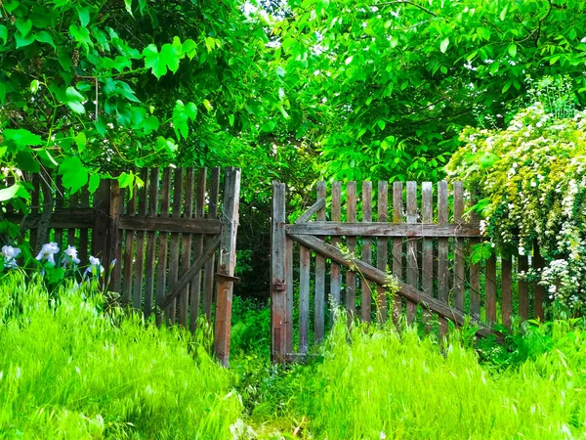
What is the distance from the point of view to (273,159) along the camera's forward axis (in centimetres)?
930

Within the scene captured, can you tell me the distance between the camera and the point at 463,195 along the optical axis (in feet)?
14.8

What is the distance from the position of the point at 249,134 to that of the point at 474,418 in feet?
18.0

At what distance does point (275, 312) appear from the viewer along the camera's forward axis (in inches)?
181

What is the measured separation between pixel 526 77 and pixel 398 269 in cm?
242

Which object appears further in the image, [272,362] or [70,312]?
[272,362]

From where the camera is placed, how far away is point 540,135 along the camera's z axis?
4305 mm

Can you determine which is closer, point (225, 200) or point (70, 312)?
point (70, 312)

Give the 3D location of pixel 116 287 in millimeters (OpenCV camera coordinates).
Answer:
(-1688, 650, 4793)

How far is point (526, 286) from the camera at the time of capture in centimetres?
437

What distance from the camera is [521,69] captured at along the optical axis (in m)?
5.27

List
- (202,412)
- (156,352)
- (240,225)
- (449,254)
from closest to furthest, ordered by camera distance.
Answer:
(202,412) < (156,352) < (449,254) < (240,225)

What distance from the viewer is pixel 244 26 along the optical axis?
4242 millimetres

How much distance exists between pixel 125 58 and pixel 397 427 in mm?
2289

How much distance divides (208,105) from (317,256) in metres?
1.99

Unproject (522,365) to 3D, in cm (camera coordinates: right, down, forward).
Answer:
(153, 97, 334)

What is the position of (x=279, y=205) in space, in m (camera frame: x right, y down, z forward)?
(-0.12, -0.13, 4.72)

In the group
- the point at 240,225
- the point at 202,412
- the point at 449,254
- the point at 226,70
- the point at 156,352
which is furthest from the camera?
the point at 240,225

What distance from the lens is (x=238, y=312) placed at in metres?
8.47

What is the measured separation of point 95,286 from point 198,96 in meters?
2.27

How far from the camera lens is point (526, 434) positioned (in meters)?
2.19

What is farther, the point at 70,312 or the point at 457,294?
the point at 457,294

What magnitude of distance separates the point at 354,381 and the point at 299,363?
1.79m
